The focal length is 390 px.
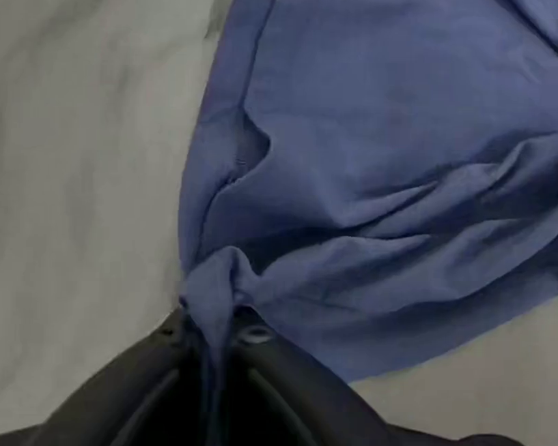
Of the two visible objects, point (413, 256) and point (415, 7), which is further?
point (415, 7)

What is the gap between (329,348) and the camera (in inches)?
5.78

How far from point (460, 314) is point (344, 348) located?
0.06m

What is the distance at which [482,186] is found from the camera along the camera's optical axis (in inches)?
6.69

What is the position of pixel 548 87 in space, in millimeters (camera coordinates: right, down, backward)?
(180, -77, -207)

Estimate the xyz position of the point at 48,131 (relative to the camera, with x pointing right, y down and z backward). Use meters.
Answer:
(-0.090, -0.034, -0.130)

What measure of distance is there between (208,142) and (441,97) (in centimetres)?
12.0

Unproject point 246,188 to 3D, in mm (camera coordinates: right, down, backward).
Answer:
(-12, -12, -139)

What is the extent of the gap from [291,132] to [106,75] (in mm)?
81

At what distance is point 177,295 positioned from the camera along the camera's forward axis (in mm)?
135

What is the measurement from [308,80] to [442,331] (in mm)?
127

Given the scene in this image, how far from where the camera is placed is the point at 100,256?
0.13 m

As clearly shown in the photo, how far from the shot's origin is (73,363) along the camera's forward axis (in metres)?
0.12

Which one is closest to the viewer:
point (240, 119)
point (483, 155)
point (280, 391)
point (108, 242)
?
point (280, 391)

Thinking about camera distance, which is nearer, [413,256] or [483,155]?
[413,256]

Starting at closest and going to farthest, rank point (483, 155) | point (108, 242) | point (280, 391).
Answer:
1. point (280, 391)
2. point (108, 242)
3. point (483, 155)

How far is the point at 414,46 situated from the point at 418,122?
1.81 inches

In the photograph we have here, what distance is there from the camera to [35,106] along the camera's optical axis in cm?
12.9

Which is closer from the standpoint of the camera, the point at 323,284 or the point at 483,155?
the point at 323,284

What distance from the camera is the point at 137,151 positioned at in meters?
0.14

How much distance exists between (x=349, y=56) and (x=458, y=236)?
0.10 m

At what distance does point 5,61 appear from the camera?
0.419ft

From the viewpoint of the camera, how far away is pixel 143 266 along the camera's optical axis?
0.13m
